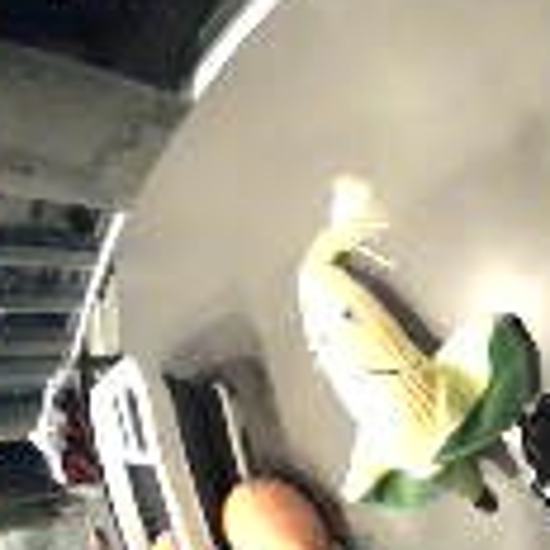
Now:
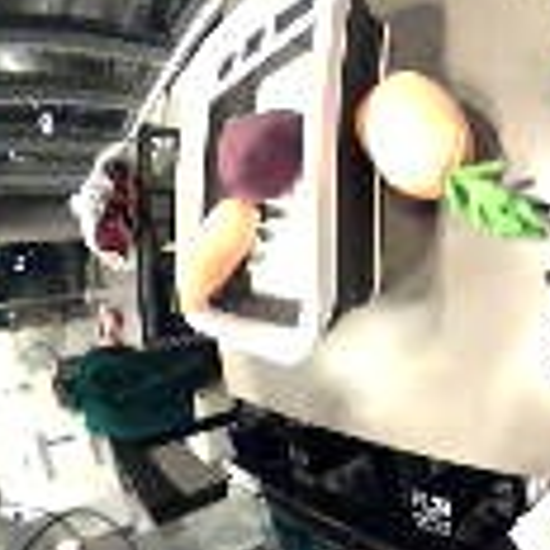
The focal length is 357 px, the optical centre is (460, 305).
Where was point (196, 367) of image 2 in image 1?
out of view
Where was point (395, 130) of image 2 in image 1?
out of view
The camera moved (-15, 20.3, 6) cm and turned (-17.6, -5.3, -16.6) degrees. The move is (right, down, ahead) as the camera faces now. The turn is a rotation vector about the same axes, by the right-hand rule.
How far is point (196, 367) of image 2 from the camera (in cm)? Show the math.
In image 1: out of view, so can't triangulate
Depth ≈ 184.1 cm
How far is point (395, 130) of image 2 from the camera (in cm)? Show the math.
In image 1: out of view, so can't triangulate
Depth ≈ 23.8 cm
